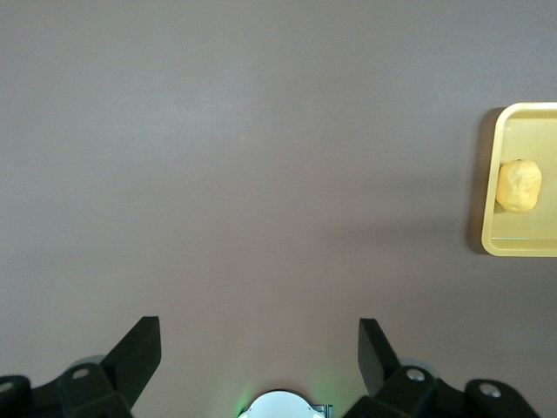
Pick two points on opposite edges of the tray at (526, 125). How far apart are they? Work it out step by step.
Actual size ≈ 26.3 cm
Edges: (519, 103), (519, 255)
Size in pixels = 255 − 103 = 152 px
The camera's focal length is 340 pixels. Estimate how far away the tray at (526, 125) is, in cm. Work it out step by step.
Depth = focal length × actual size / size in pixels = 340 × 26.3 / 152 = 58.8 cm
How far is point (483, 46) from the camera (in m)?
0.552
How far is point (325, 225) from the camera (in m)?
0.629
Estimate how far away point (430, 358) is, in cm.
66.4
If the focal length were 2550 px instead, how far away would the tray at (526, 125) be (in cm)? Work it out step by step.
Depth = focal length × actual size / size in pixels = 2550 × 26.3 / 152 = 441.2 cm
